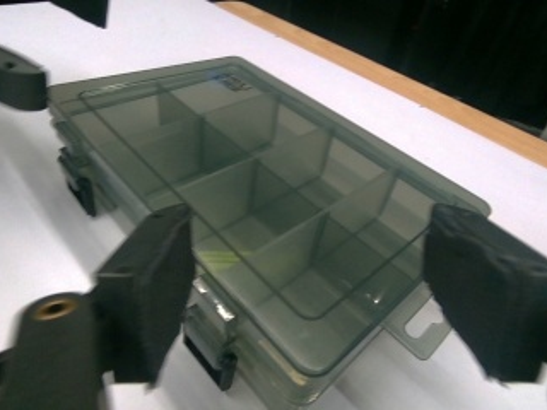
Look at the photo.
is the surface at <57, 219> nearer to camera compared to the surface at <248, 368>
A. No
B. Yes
A
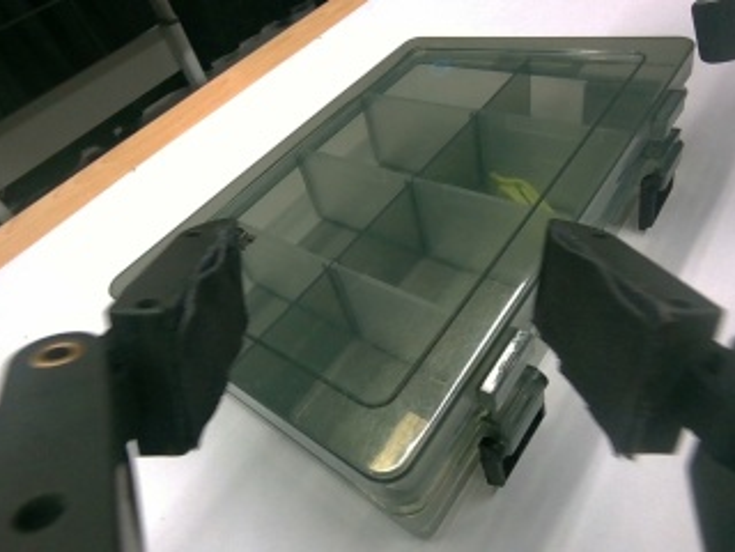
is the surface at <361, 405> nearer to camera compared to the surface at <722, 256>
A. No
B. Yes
B
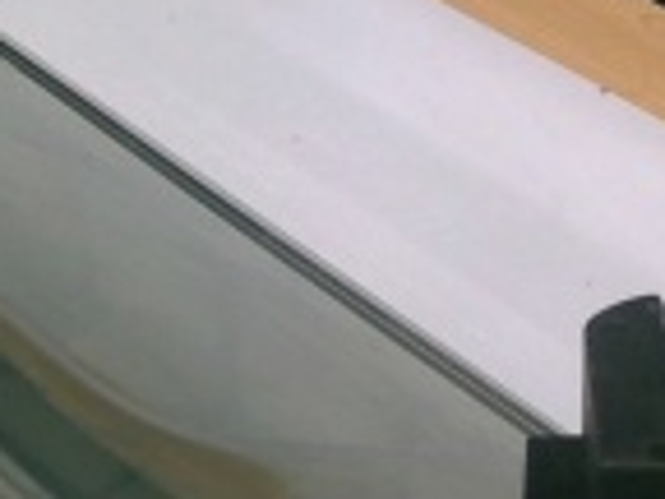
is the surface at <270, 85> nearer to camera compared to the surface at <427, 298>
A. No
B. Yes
A
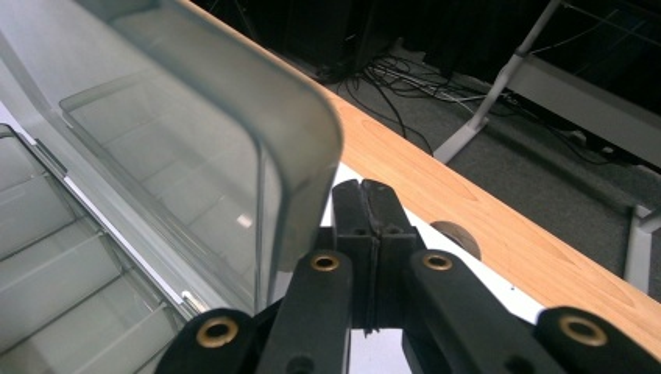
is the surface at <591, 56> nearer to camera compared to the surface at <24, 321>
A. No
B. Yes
A
